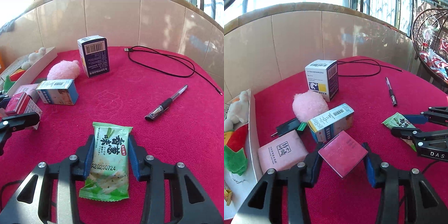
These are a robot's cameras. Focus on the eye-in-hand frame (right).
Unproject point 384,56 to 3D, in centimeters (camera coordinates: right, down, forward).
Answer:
(41.3, -49.7, 76.9)

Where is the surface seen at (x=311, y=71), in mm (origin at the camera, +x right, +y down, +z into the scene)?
(-47, -79, 193)

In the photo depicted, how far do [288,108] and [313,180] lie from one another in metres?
0.19

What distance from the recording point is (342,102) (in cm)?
23.2

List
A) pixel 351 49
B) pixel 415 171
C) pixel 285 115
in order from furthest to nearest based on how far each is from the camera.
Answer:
pixel 351 49, pixel 285 115, pixel 415 171

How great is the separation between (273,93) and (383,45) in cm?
83.7

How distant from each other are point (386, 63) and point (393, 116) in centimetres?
39.4

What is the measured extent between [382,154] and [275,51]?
400mm

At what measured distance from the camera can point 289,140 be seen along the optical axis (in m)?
0.13

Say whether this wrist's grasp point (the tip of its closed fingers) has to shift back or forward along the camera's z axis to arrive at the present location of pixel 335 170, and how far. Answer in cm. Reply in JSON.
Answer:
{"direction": "back", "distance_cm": 5.0}

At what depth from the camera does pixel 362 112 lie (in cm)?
20.8

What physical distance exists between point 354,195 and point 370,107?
172 millimetres

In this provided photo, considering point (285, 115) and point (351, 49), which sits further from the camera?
point (351, 49)

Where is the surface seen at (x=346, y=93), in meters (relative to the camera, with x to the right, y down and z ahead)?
(0.025, -0.046, 0.257)

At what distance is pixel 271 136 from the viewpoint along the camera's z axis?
0.551 feet

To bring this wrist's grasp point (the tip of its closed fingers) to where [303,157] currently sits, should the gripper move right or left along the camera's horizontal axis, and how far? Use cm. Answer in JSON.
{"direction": "left", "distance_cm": 5.0}

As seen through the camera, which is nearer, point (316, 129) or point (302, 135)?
point (316, 129)

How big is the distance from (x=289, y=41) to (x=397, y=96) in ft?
1.26

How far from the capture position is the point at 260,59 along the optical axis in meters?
0.24

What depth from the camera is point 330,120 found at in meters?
0.15

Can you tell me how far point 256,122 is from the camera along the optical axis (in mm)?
194

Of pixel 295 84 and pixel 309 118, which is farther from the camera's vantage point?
pixel 295 84

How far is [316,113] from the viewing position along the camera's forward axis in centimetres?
16.0

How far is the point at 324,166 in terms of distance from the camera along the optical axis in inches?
5.26

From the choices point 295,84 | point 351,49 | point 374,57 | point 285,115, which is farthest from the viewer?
point 374,57

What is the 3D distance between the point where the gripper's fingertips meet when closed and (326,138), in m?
0.04

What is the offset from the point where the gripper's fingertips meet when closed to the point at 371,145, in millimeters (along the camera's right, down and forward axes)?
(47, 12, 26)
